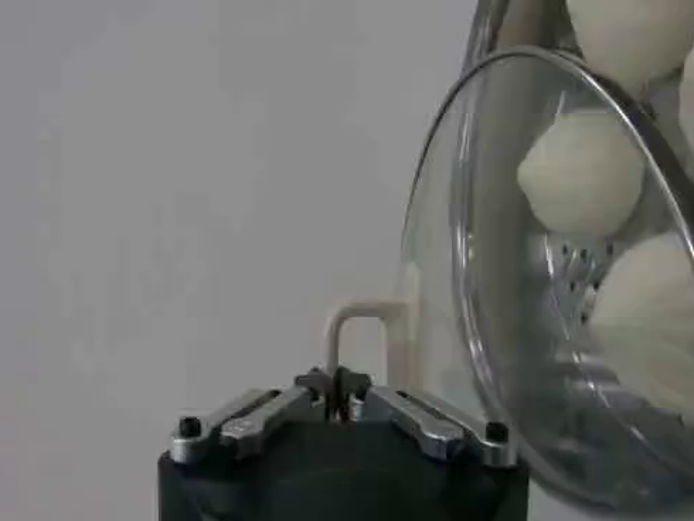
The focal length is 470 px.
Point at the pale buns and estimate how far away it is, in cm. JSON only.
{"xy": [582, 173], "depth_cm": 24.9}
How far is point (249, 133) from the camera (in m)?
0.521
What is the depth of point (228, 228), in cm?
51.0
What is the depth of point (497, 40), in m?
0.290
